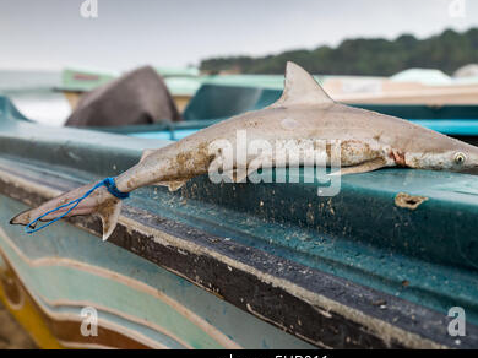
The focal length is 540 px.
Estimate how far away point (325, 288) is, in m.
0.458
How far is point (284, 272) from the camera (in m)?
0.482
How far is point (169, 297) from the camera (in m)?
0.630
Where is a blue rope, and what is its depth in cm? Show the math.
Location: (75, 204)
Endpoints: (25, 228), (115, 185)
Size in pixels = sqrt((115 - 25)^2 + (228 - 185)^2) = 100 px
Physical size ≈ 11.5 cm
Depth = focal length * physical size / size in pixels = 540 * 11.5 / 100 = 62.1 cm
